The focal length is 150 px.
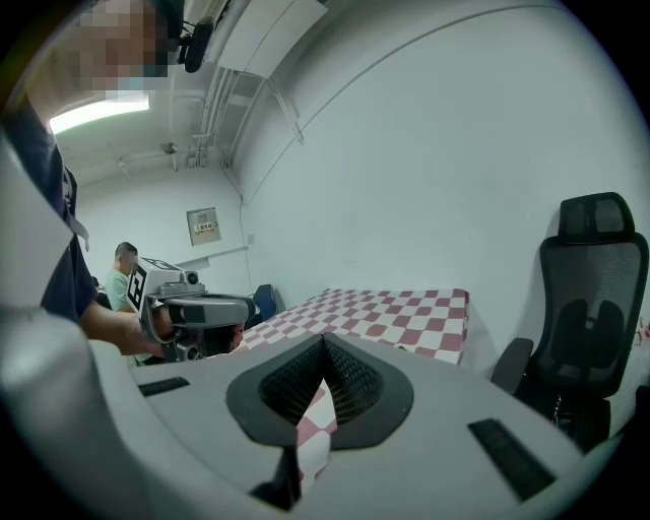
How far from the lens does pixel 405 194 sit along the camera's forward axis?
68.4 centimetres

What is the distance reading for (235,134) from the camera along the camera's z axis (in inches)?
64.34

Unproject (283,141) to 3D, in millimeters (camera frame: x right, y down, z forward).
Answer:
(-387, -1093, 1211)

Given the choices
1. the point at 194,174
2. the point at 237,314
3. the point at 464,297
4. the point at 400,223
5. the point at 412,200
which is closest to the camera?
the point at 237,314

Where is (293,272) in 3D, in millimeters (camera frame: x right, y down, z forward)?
(-351, 162, 1644)

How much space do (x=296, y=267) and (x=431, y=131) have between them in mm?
1496

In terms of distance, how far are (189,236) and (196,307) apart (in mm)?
2547

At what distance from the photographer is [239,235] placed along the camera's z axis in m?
2.326

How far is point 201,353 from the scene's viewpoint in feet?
0.501

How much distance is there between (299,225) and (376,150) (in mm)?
872

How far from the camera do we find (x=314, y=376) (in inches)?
3.30

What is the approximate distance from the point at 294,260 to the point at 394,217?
1.086 m

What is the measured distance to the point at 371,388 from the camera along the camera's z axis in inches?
2.21

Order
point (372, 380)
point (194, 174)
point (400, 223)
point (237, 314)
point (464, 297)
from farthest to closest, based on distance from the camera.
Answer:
point (194, 174), point (400, 223), point (464, 297), point (237, 314), point (372, 380)

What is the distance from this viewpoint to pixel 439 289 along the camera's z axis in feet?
2.203

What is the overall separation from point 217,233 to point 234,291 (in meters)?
0.972

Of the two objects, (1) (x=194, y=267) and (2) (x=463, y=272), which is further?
(1) (x=194, y=267)

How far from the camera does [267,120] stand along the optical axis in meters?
1.282

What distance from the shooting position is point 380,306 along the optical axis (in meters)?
0.739

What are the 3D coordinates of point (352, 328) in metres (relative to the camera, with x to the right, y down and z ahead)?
(0.119, 0.302, 0.615)

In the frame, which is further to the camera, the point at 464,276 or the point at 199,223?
the point at 199,223

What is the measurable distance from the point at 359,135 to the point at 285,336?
1169 mm

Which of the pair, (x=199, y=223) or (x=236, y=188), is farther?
(x=236, y=188)
